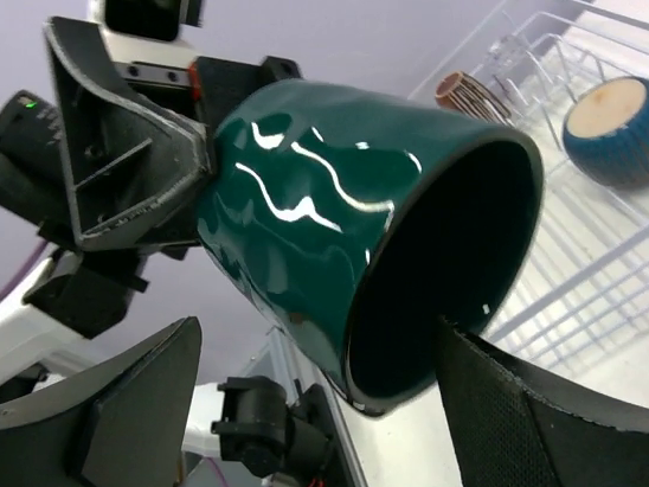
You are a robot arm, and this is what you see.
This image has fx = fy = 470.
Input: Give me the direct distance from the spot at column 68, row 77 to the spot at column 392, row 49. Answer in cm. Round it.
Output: 53 centimetres or so.
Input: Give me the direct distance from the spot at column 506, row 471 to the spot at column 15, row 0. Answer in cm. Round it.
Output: 66 centimetres or so.
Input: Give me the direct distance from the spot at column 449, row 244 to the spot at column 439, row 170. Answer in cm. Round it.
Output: 7 centimetres or so.
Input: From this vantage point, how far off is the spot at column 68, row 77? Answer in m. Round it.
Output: About 0.19 metres from the camera.
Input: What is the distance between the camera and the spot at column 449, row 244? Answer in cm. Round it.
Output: Maybe 18 centimetres.
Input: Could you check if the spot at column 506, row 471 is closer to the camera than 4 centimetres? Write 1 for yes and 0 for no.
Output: 0
